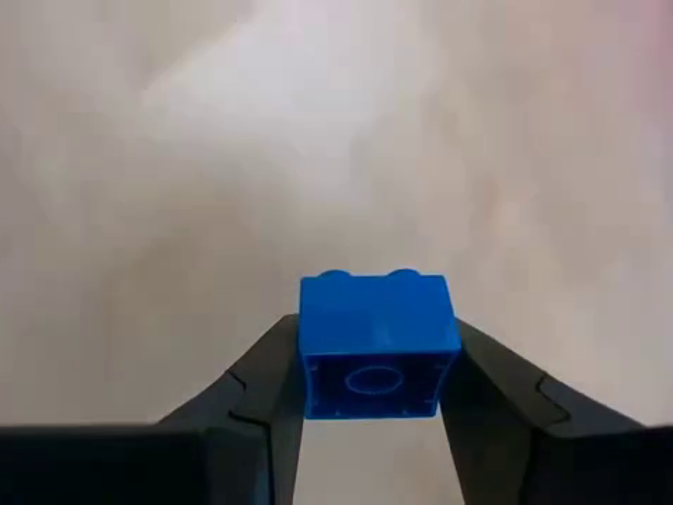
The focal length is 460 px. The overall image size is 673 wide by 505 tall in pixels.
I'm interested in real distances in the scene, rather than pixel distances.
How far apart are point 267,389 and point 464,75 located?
13.8 cm

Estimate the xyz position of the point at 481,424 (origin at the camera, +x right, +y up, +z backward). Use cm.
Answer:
(2.5, -2.9, -7.8)

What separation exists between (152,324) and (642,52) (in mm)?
209

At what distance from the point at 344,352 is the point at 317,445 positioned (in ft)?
0.354

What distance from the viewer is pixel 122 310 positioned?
0.150 meters

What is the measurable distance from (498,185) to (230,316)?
109 mm

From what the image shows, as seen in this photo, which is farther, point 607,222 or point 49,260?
point 607,222

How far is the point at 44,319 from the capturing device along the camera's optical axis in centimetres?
14.5

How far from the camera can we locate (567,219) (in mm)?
180

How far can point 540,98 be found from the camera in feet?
0.560

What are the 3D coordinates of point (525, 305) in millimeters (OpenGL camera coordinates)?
(75, -21, -182)

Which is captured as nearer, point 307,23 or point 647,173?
point 307,23

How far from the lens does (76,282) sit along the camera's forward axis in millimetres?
146

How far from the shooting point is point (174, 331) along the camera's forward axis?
155 mm

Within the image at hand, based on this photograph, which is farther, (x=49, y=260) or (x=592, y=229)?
(x=592, y=229)

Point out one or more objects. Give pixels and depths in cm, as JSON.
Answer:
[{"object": "small blue brick", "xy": [377, 347], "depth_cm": 8.1}]

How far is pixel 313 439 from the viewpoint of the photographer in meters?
0.171

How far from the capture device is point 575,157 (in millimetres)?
177
